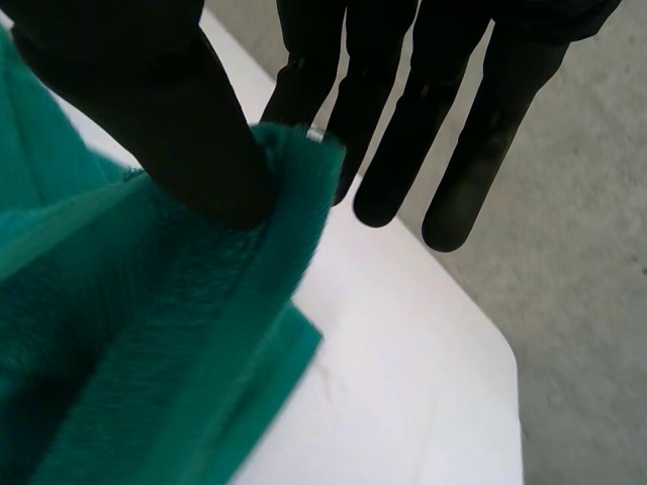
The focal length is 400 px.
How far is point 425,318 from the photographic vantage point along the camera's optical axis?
0.49 meters

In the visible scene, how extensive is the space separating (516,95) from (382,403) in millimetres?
281

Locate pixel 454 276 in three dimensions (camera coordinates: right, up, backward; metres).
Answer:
(0.219, -0.061, -0.649)

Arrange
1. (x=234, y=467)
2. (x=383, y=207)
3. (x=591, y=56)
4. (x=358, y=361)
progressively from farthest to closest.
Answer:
(x=591, y=56) → (x=358, y=361) → (x=234, y=467) → (x=383, y=207)

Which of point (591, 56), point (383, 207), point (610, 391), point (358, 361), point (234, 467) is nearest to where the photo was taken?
point (383, 207)

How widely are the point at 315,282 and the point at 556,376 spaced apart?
19.13 inches

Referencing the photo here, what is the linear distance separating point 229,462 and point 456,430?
0.803ft

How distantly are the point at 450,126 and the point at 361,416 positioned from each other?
1.473ft

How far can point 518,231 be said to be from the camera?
58.9cm

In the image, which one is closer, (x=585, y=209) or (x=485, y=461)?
(x=485, y=461)

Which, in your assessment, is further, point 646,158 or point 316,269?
point 646,158

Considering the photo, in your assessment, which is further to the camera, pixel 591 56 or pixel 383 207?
pixel 591 56

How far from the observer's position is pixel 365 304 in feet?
1.36

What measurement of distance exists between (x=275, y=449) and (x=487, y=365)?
1.244ft

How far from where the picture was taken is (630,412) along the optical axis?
59.8 centimetres

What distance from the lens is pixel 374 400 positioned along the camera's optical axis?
0.33 metres

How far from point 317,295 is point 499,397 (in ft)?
0.94

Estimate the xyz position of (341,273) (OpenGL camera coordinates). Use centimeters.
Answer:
(2.2, -3.6, -42.2)

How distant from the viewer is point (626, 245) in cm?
53.6

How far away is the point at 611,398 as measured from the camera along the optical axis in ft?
1.98

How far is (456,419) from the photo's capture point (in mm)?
386

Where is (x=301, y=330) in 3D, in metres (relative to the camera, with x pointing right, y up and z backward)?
(-0.014, -0.073, -0.316)

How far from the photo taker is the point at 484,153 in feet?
0.39
